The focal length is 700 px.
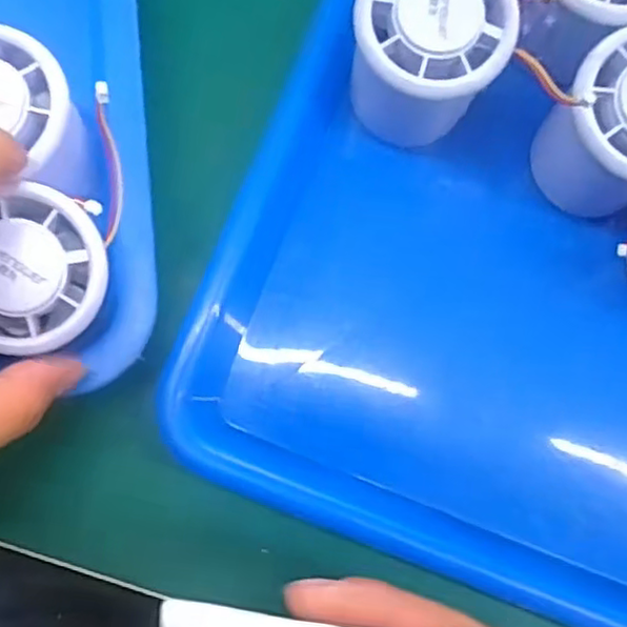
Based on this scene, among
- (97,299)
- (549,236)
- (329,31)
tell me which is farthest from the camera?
(549,236)

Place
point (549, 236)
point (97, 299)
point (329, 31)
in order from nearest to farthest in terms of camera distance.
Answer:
point (97, 299) → point (329, 31) → point (549, 236)

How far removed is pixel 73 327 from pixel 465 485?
0.585ft

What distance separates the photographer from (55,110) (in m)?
0.243

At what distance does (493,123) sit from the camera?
0.992 feet

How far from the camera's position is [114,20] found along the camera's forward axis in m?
0.276

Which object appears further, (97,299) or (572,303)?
(572,303)

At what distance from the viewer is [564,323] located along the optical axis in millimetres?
314

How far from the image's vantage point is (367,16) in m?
0.256

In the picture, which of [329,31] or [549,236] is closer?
[329,31]

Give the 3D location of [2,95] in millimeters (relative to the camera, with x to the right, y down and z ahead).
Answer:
(-107, -74, 243)

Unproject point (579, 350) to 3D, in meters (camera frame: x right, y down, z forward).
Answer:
(0.117, 0.017, 0.315)

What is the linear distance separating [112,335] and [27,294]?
0.040m

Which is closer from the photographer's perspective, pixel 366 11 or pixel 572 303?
pixel 366 11

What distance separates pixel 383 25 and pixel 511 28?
4.4cm

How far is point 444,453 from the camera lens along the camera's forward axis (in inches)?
12.05

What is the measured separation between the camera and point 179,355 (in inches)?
10.41

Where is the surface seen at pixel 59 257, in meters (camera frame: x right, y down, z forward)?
(-0.085, -0.018, 0.233)

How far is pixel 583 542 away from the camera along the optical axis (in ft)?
0.963

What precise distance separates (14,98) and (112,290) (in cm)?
7.3

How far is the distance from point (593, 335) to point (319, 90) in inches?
6.21

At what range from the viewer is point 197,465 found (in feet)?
0.876

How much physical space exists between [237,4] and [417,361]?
0.180 m
